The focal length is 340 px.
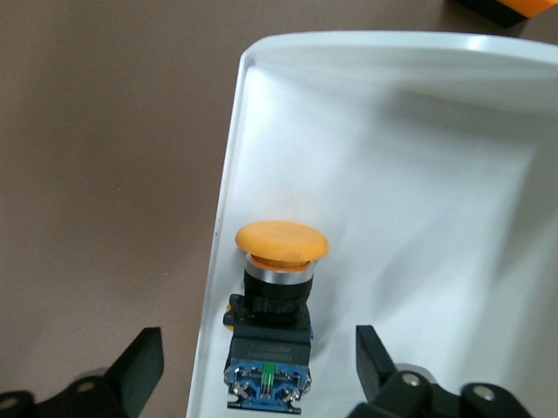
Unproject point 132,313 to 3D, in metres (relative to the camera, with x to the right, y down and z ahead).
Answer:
(-0.177, 0.122, 0.398)

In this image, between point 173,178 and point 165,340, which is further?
point 165,340

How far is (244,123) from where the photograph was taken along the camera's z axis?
14.2 centimetres

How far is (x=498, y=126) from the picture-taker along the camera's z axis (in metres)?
0.165

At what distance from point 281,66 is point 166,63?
255 millimetres

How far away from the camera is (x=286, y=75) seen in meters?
0.141

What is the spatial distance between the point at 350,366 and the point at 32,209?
0.380 metres

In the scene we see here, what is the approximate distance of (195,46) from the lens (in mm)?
344

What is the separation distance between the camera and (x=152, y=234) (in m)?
0.380

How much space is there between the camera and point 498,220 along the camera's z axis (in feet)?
0.583

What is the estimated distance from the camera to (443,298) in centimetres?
18.7

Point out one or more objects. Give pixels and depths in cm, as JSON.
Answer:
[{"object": "button", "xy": [271, 305], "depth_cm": 13.9}]

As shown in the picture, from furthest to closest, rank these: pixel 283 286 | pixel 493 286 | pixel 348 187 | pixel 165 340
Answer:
1. pixel 165 340
2. pixel 493 286
3. pixel 348 187
4. pixel 283 286

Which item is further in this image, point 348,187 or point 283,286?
point 348,187

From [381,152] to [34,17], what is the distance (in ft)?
1.265

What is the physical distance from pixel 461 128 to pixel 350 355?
0.428 ft

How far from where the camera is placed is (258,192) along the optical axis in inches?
5.88

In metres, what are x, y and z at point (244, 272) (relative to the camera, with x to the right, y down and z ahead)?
(-0.017, 0.028, 0.153)
